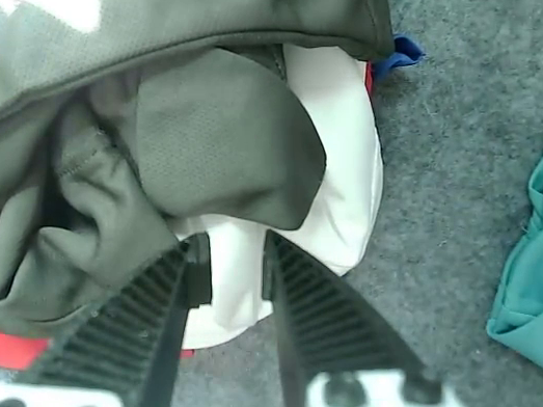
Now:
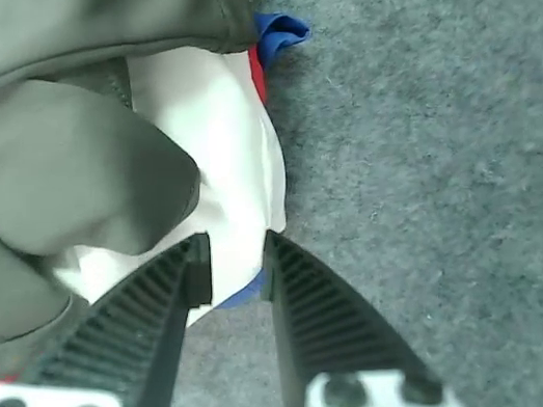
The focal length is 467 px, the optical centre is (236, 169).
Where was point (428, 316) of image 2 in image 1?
[477, 351]
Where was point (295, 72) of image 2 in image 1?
[393, 92]
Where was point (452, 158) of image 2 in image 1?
[527, 201]
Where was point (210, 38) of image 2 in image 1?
[359, 43]
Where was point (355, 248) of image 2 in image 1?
[418, 272]
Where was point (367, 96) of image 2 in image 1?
[457, 128]
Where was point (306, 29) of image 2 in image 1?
[420, 53]
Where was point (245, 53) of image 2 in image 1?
[365, 65]
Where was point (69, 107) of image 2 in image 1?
[245, 80]
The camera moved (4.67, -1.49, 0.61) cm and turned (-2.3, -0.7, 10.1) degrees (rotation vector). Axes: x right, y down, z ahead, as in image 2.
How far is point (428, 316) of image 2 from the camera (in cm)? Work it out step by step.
Match in image 1: (477, 351)
Lens distortion: small
Corrected for the turn = (477, 351) rotated by (2.3, 0.7, -10.1) degrees = (508, 286)
Disparity in x = 508 − 428 = 80 px
Pixels from centre = 508 − 236 = 272 px
Depth = (focal length × move right − pixels from centre × move ahead) ÷ disparity = (467 × 4.67 − 272 × 0.61) ÷ 80 = (2180.89 − 165.92) ÷ 80 = 2014.97 ÷ 80 = 25.2 cm
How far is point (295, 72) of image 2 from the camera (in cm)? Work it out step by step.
Match in image 1: (393, 92)
Lens distortion: small
Corrected for the turn = (393, 92) rotated by (2.3, 0.7, -10.1) degrees = (383, 45)
Disparity in x = 383 − 295 = 88 px
Pixels from centre = 383 − 236 = 147 px
Depth = (focal length × move right − pixels from centre × move ahead) ÷ disparity = (467 × 4.67 − 147 × 0.61) ÷ 88 = (2180.89 − 89.67) ÷ 88 = 2091.22 ÷ 88 = 23.8 cm
